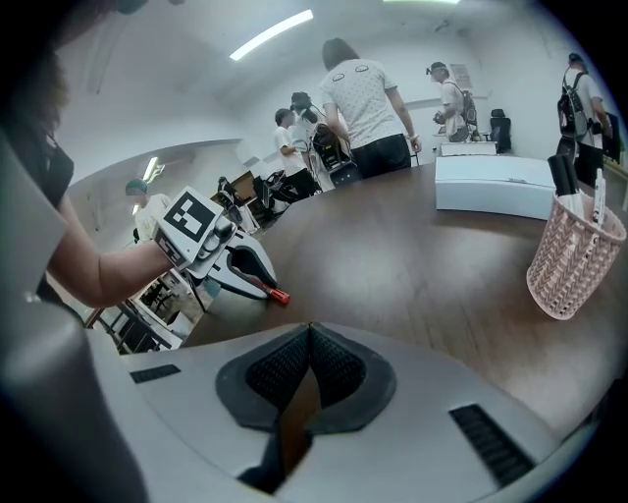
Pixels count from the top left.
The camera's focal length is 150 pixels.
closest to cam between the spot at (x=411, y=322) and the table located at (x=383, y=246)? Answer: spot at (x=411, y=322)
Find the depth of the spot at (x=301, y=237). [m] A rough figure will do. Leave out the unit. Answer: 0.38
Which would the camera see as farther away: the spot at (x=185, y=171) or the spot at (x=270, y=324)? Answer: spot at (x=185, y=171)
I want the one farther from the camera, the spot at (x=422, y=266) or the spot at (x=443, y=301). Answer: spot at (x=422, y=266)
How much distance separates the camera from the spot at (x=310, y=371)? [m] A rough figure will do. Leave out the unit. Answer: 0.13
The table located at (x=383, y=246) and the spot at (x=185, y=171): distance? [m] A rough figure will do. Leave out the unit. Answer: 4.99
